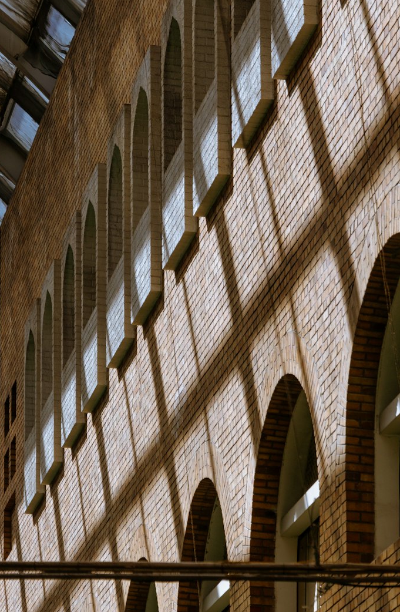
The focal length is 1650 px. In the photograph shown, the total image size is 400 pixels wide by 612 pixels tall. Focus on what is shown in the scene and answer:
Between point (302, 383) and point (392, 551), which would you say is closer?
point (392, 551)

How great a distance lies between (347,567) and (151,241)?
9.55 m

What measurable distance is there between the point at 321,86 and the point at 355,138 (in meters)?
1.16

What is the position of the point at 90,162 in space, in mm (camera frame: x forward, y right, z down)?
(24150, -1607, -2093)

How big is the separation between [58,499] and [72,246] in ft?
12.8

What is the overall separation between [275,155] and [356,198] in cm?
245

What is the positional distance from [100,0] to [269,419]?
10.5 m

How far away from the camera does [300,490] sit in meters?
15.3

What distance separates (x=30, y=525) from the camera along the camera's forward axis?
2751 cm

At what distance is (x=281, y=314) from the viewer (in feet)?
48.7

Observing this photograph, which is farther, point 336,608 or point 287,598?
point 287,598

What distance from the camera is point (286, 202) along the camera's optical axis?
14.8 meters

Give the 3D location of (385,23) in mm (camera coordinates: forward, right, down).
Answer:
(12605, 1414, -2155)

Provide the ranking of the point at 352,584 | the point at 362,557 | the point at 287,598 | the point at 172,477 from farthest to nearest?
the point at 172,477, the point at 287,598, the point at 362,557, the point at 352,584

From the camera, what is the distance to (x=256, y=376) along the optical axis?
15.5m

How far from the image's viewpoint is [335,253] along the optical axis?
13.4 meters

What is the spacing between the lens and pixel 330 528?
1319 centimetres

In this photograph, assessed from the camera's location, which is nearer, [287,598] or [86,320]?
[287,598]

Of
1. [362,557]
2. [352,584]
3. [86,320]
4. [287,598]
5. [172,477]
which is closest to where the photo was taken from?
[352,584]

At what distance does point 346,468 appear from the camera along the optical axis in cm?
1292

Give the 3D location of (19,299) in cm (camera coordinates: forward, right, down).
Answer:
(3002, -329, -11)

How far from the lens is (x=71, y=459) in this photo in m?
24.4

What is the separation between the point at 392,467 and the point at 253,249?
11.8ft
